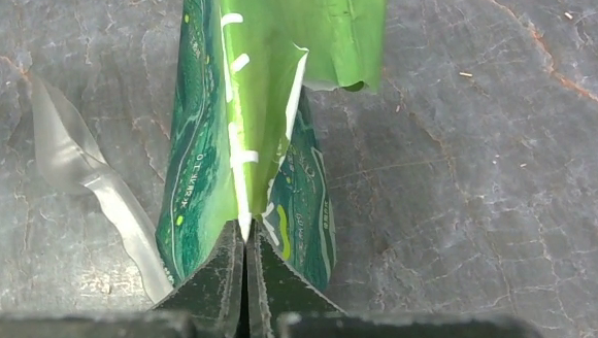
Distance of the spot at pixel [473, 99] relative to the spot at pixel [326, 28]? I need it in metres.
I get 0.217 m.

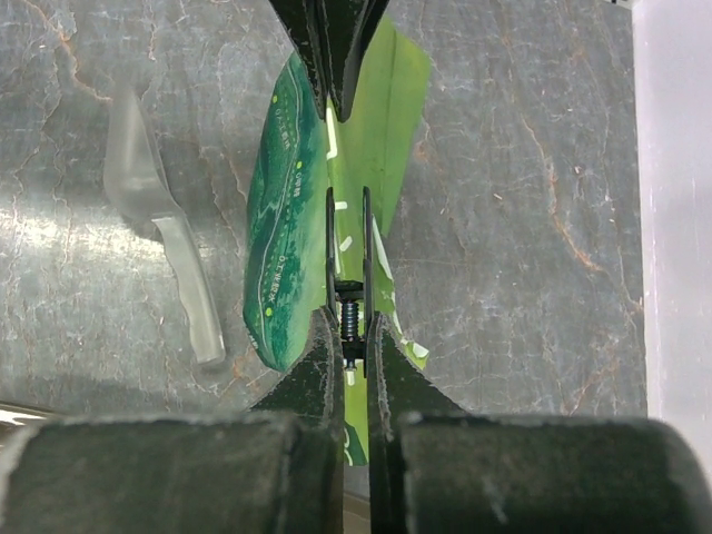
Distance of the spot at pixel [408, 277] relative to the spot at pixel [2, 396]? I need it in metres.
I get 0.318 m.

